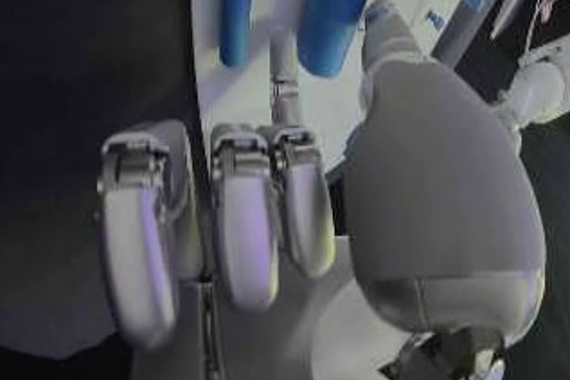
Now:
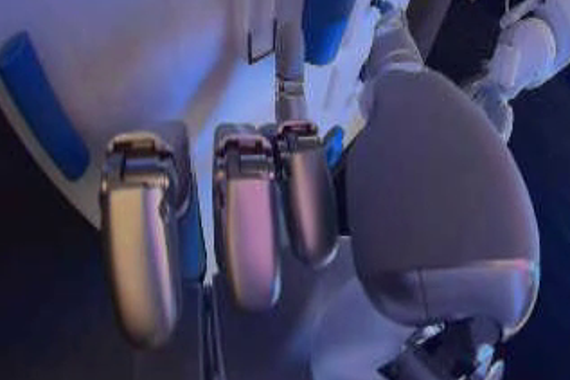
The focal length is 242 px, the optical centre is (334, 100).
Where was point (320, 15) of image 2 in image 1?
moved
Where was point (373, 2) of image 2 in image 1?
[428, 14]
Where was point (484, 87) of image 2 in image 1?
[498, 113]
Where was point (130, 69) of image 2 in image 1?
out of view
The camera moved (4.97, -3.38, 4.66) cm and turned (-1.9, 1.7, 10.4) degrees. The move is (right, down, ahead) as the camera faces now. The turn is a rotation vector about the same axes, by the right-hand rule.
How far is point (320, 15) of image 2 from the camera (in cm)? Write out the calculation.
In image 1: it moved, so can't triangulate
Depth by eye: about 13.3 cm
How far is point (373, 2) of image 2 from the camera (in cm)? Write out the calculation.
In image 1: (428, 14)
Lens distortion: too large to triangulate
Depth by eye: about 22.2 cm
